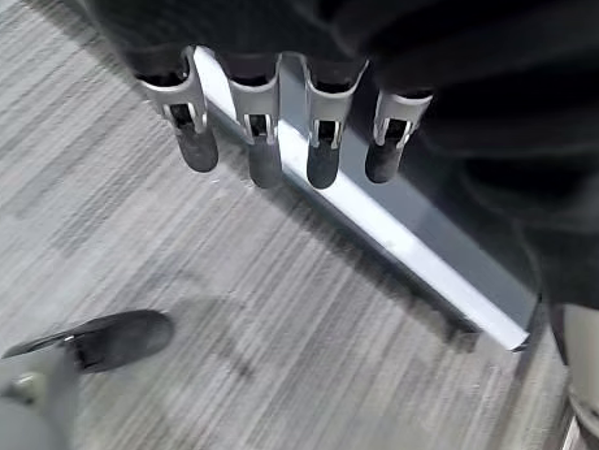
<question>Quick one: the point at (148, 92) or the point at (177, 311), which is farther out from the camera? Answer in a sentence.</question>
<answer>The point at (177, 311) is the farther one.</answer>
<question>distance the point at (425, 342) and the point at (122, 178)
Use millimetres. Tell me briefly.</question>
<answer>Looks like 493 mm.</answer>
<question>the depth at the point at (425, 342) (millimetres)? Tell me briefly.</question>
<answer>About 614 mm from the camera.</answer>
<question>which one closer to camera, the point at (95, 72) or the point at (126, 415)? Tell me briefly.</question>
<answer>The point at (126, 415), by the look of it.</answer>
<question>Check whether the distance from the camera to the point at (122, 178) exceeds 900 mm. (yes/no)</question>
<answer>No.</answer>
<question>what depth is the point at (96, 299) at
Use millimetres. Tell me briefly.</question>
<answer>508 mm, roughly.</answer>
